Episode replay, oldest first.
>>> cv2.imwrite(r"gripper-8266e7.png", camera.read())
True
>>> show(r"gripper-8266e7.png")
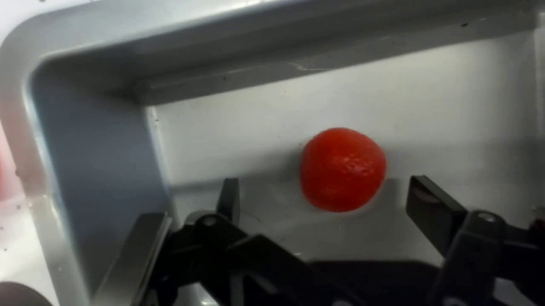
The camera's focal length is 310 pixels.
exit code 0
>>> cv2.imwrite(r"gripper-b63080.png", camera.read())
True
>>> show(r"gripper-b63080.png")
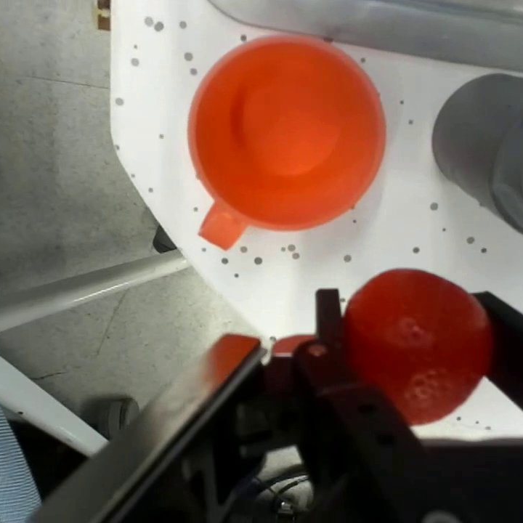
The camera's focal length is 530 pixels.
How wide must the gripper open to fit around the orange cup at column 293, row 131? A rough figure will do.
2 inches
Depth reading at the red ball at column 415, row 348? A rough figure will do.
5 inches
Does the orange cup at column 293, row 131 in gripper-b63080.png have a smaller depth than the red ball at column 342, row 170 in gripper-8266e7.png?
No
